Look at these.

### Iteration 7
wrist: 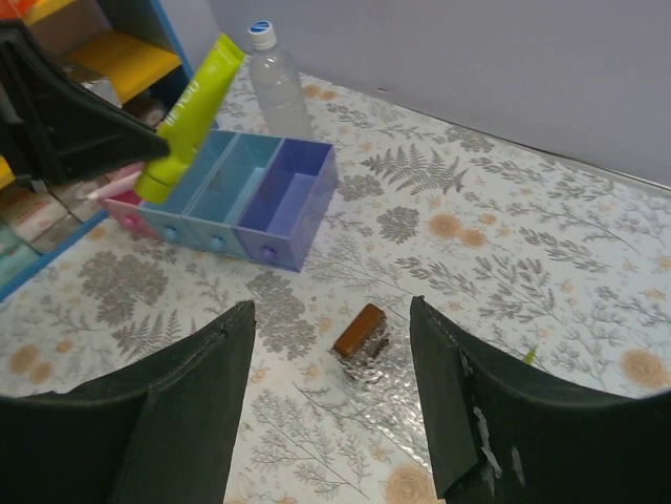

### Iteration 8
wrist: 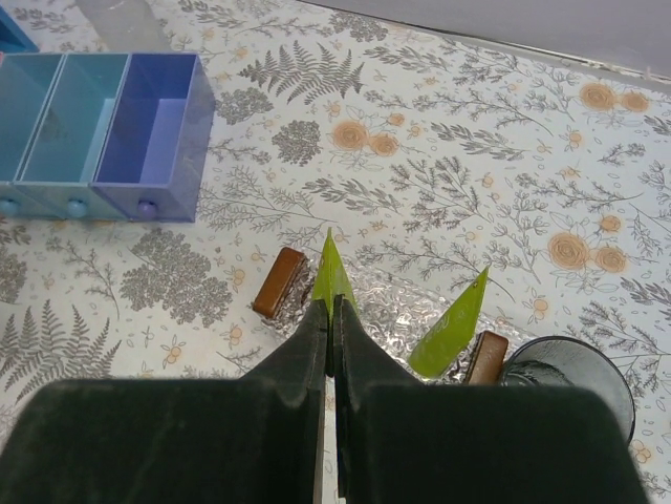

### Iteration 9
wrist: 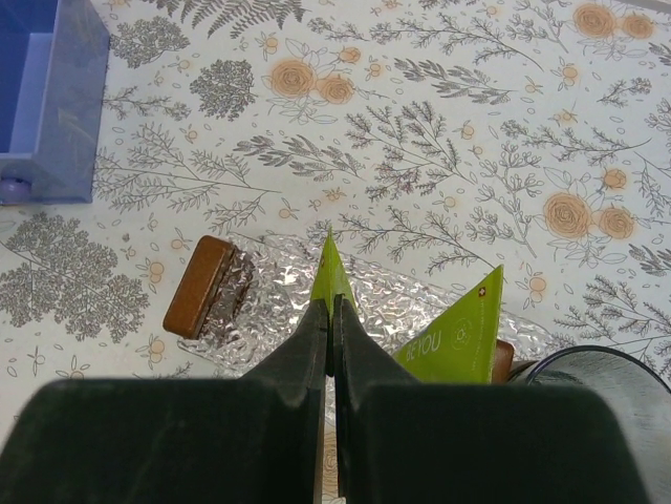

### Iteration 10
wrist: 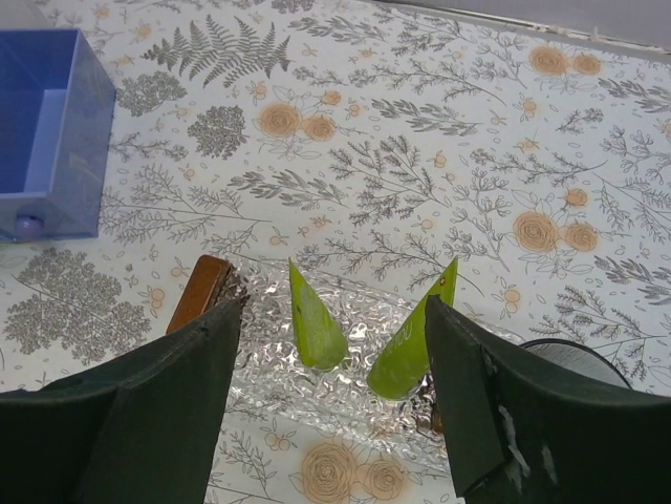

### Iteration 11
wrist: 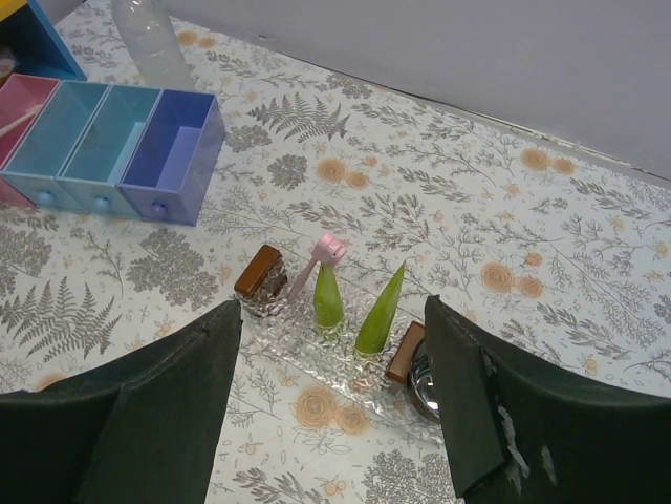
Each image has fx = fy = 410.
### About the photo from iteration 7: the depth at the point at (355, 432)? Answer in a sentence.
The point at (355, 432) lies at roughly 41.9 cm from the camera.

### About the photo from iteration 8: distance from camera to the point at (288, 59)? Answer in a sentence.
The range from the camera to the point at (288, 59) is 51.9 cm.

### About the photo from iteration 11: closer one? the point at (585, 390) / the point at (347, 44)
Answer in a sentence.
Between the point at (585, 390) and the point at (347, 44), the one more in the foreground is the point at (585, 390).

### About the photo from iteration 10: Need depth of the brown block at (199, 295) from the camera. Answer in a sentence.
Seen from the camera, the brown block at (199, 295) lies at a depth of 25.8 cm.

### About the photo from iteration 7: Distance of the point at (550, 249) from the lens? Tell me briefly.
The depth of the point at (550, 249) is 50.0 cm.

